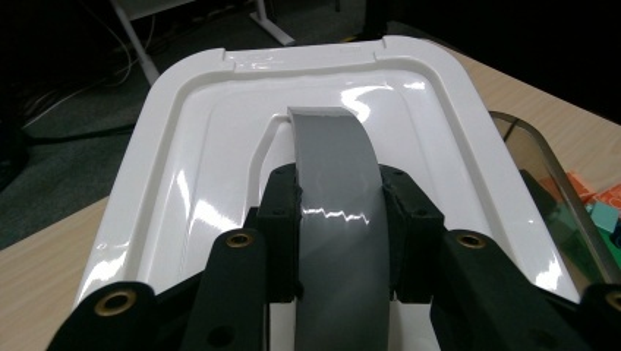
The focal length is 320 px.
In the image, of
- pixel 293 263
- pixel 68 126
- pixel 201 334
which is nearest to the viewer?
pixel 201 334

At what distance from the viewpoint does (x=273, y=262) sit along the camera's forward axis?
7.8 cm

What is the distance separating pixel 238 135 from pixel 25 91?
1990mm

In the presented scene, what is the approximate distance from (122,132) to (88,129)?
0.18 metres

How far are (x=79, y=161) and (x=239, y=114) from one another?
58.63 inches

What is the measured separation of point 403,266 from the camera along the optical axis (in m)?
0.08

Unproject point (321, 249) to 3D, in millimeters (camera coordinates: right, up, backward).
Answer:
(3, -19, -83)

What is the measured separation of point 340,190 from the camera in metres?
0.09

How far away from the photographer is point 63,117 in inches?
61.69

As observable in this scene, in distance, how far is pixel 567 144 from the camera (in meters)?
0.40

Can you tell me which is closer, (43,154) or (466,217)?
(466,217)

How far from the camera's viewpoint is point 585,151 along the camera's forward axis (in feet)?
1.28

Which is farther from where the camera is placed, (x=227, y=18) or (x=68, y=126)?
(x=227, y=18)

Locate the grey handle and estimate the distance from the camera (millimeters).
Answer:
(337, 192), 91 millimeters

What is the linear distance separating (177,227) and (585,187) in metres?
0.40

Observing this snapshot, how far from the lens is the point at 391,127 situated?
197 millimetres

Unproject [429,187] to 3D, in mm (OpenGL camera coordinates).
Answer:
(65, -7, -174)

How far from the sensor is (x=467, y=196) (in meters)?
0.17
